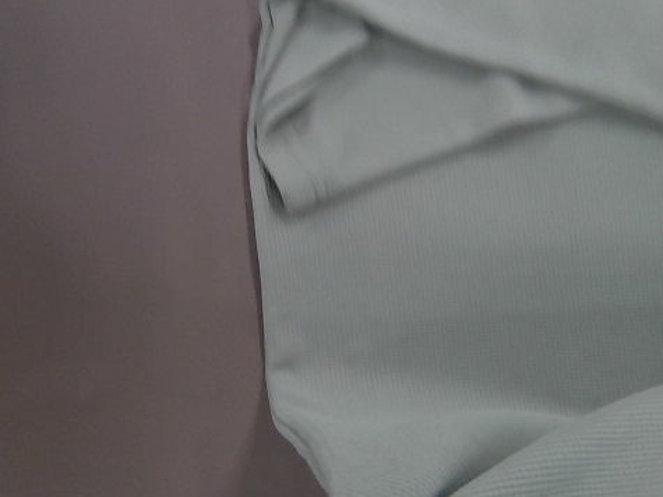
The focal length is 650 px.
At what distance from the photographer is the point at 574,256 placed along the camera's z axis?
33.4 cm

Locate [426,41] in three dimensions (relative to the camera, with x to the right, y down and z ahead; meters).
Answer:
(0.049, -0.108, 0.344)

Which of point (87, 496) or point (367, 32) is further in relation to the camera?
point (367, 32)

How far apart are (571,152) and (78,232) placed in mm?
257

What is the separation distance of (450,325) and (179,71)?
193 mm

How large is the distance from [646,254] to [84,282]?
286mm

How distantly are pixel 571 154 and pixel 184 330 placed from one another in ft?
0.712

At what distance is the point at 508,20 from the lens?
1.130 ft

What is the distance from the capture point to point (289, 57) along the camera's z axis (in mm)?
341

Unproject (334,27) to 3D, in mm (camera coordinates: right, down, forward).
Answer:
(1, -117, 345)

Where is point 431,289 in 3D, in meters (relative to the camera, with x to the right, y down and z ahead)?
(0.051, 0.021, 0.330)

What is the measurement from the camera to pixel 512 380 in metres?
0.327

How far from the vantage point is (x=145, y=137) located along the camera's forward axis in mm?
337

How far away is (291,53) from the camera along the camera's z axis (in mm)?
342

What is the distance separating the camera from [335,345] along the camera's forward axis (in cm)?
32.6

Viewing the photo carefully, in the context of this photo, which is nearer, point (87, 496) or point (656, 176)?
point (87, 496)

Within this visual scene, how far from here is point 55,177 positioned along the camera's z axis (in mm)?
333

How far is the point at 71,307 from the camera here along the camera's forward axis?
326 millimetres

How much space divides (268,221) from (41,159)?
4.89 inches

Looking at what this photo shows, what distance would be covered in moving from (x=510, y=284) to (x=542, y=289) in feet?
0.053
